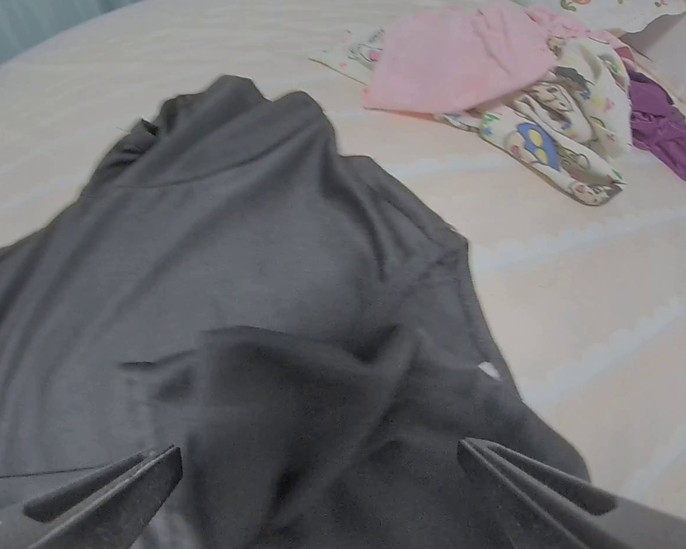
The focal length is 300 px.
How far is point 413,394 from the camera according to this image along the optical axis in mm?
127

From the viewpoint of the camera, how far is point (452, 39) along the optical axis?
8.63 inches

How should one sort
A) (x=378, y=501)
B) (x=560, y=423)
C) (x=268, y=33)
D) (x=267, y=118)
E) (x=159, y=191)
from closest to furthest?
(x=378, y=501)
(x=560, y=423)
(x=159, y=191)
(x=267, y=118)
(x=268, y=33)

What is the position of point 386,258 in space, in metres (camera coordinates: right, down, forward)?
(0.022, -0.008, 0.153)

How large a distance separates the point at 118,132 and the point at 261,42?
21.6 cm

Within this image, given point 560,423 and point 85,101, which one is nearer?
point 560,423

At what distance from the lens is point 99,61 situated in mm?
342

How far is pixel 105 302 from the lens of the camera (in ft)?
0.442

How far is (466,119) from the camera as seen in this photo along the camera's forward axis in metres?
0.225

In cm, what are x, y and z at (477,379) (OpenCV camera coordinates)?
(6.3, 4.8, 13.1)

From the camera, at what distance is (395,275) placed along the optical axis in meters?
0.149

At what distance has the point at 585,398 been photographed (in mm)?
132

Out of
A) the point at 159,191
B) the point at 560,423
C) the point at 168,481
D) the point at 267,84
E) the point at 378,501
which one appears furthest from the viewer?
the point at 267,84

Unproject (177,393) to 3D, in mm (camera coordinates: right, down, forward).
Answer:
(-73, 52, 116)

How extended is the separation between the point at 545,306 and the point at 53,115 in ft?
1.760

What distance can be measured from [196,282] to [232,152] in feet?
0.309

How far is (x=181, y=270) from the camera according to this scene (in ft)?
0.482

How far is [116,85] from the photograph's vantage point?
0.923 ft

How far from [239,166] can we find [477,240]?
15.3 centimetres

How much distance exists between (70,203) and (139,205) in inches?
2.67

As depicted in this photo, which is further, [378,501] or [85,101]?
[85,101]

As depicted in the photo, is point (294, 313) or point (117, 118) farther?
point (117, 118)

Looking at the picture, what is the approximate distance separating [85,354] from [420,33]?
35.8cm
